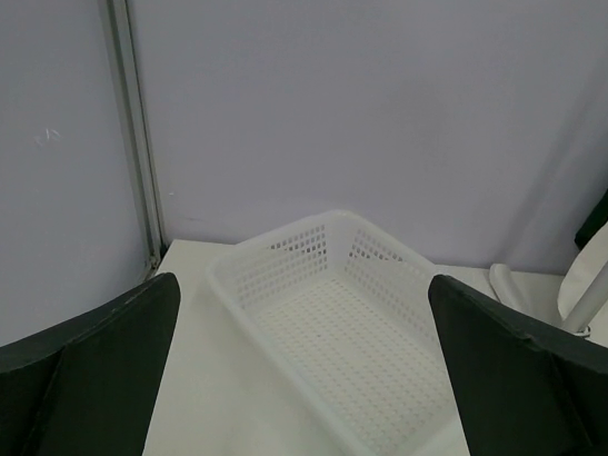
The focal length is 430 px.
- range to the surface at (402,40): 55.2 centimeters
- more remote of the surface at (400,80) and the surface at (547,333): the surface at (400,80)
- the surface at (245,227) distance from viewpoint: 74.6 centimeters
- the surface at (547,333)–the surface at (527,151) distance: 61.7 centimeters
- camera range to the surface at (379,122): 61.9 centimeters
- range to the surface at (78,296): 54.8 centimeters
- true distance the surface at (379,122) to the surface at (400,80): 6.5 centimeters
